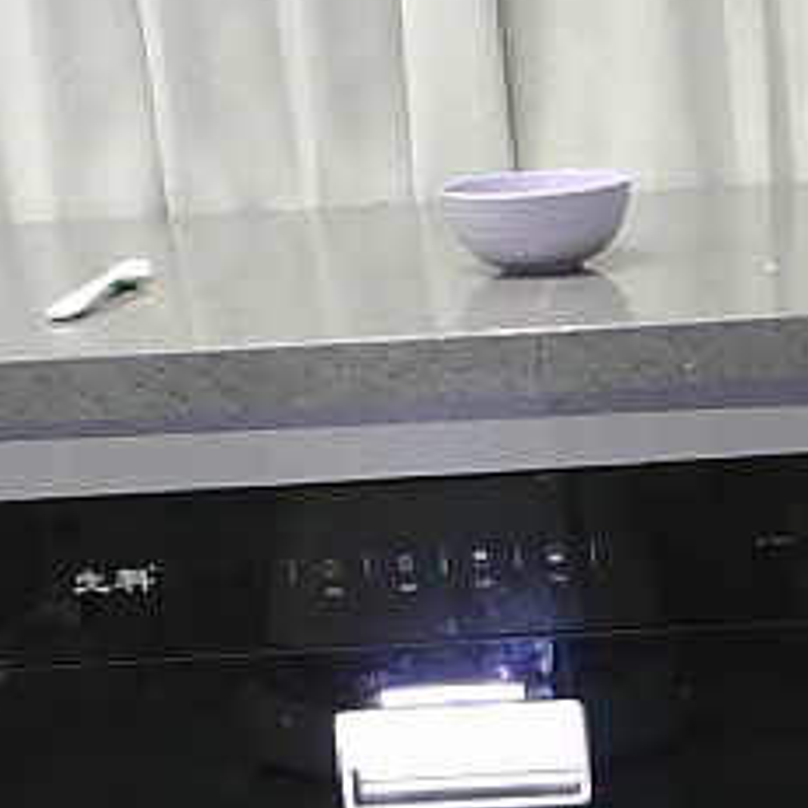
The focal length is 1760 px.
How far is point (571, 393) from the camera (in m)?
1.045
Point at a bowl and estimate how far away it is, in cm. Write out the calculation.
Location: (533, 218)
Edge pixels: (449, 220), (620, 220)
Size in pixels = 620 - 449 = 171 px
Actual size ≈ 11.4 cm
Distance = focal length · actual size / size in pixels = 1760 · 11.4 / 171 = 117.3 cm
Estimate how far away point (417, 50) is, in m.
1.574
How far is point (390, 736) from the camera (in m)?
1.143
